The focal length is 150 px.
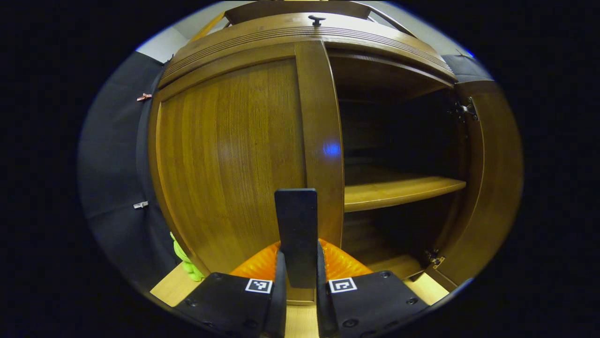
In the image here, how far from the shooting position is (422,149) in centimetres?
27.6

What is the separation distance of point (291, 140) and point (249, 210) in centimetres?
9.5

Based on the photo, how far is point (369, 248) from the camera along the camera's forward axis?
0.380 m

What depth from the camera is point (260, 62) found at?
0.390 ft

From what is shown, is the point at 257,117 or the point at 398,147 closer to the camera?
the point at 257,117

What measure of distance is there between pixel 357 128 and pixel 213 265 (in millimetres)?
565

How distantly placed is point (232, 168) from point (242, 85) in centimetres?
10.3

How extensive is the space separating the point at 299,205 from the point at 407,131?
41.3 centimetres

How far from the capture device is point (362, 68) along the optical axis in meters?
0.171

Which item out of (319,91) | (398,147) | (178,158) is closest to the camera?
(319,91)

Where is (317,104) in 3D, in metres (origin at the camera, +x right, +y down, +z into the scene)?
(0.016, -0.070, 0.124)

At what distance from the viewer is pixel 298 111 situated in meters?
0.129

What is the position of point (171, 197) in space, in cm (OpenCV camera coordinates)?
(-19.3, 4.4, 16.2)

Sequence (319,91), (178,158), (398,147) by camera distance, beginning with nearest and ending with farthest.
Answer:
(319,91)
(178,158)
(398,147)

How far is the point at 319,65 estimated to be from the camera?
11.5 cm

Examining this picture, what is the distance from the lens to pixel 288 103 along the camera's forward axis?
0.128 meters

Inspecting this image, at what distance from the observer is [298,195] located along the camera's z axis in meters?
0.107

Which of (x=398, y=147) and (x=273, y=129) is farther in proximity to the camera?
(x=398, y=147)

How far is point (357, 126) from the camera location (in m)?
0.454

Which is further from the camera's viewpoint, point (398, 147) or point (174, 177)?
point (398, 147)

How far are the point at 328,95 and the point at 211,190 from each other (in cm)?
16.9

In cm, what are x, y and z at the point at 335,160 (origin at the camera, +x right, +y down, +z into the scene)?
(3.2, -1.2, 13.1)

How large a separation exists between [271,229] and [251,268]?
75 millimetres
